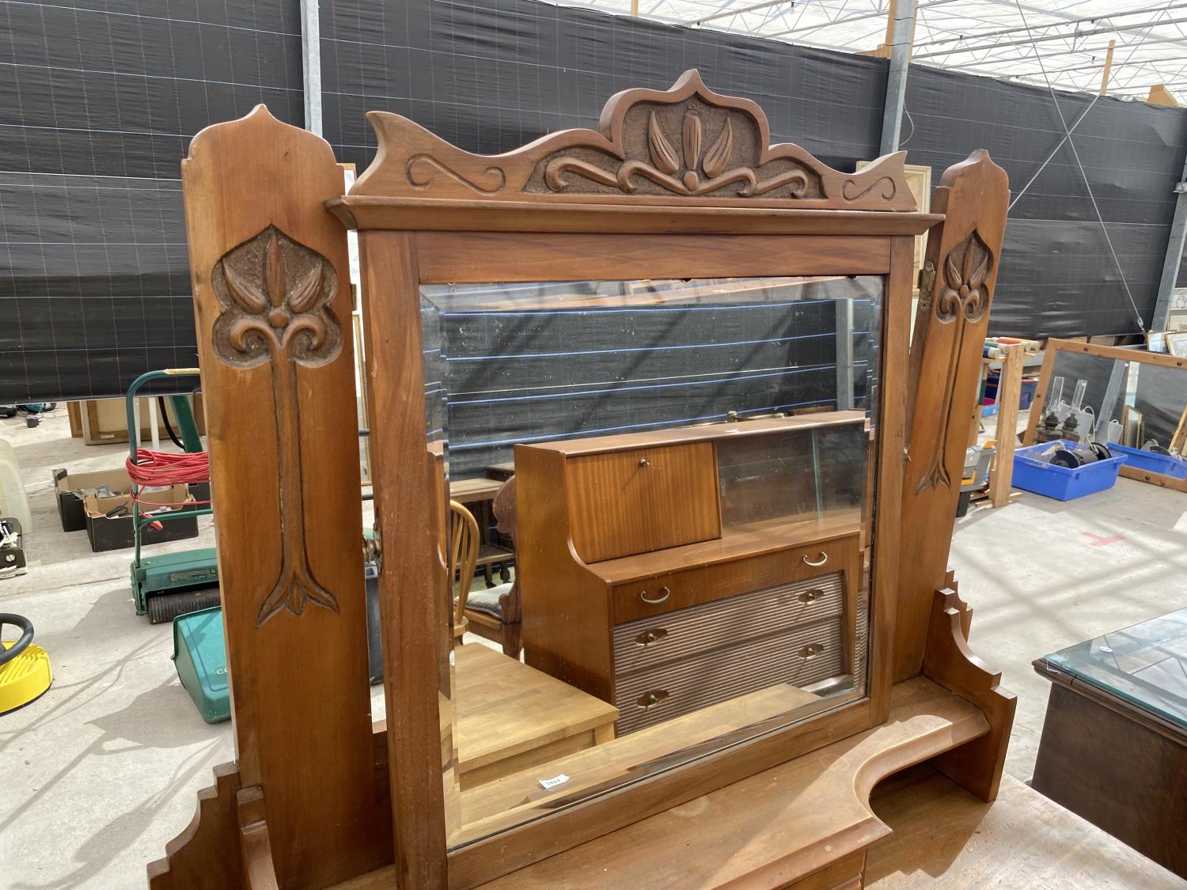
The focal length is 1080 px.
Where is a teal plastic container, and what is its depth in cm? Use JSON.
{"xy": [203, 661], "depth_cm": 227.4}
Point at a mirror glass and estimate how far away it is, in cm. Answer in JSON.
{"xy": [645, 522], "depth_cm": 120.5}
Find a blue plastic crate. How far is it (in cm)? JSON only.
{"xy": [1063, 475], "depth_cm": 405.4}
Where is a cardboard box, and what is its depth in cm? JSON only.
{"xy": [123, 521], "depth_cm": 328.0}
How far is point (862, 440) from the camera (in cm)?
127.8
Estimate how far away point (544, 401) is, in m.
1.125
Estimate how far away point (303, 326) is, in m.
0.997
